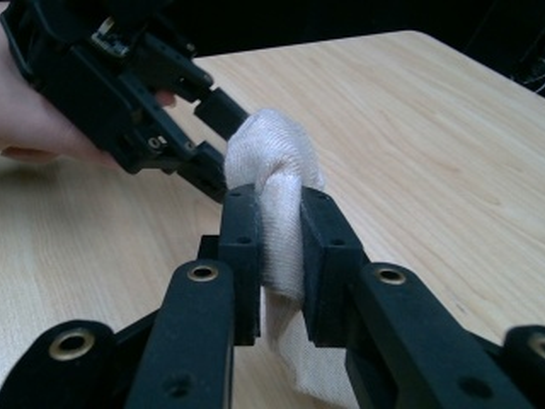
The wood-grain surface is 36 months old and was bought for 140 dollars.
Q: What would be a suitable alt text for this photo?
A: Black gripper jaws pinch a pale, sock-like piece of fabric above a light wood-grain table.
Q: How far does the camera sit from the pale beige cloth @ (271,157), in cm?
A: ~10.4 cm
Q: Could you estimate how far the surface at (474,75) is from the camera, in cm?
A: ~48.7 cm
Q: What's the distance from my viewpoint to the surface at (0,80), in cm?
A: ~16.1 cm
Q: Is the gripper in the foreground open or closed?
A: Closed on something
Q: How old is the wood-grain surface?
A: 36 months
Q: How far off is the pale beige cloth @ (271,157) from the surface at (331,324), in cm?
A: ~4.7 cm
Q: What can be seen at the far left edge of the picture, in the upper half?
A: It is part of a person's hand.
